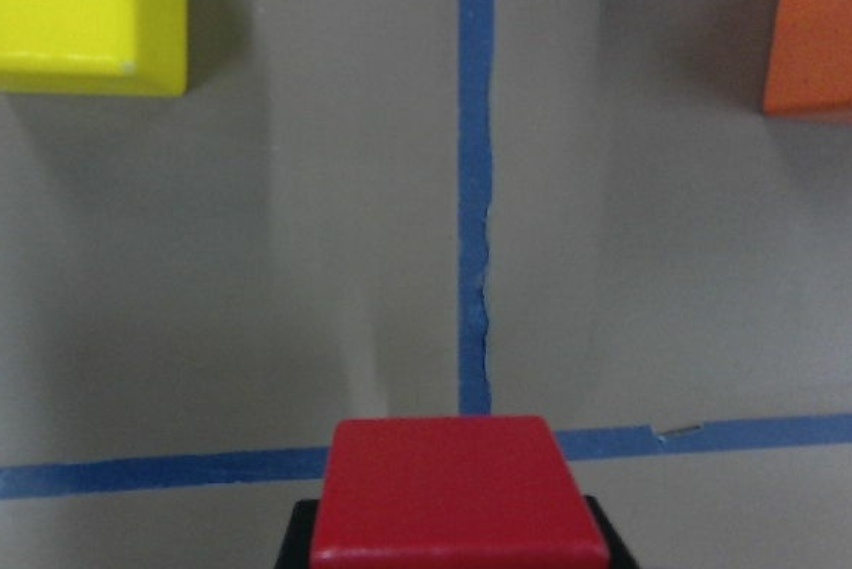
Sideways, where's the yellow cube seen at (x=19, y=12) compared to the fingertips?
A: left by 8 centimetres
B: right by 8 centimetres
A: left by 8 centimetres
Estimate the vertical offset, in the tool frame, from the end-effector axis to the yellow cube seen at (x=19, y=12).
A: up by 11 centimetres
B: down by 11 centimetres
A: up by 11 centimetres
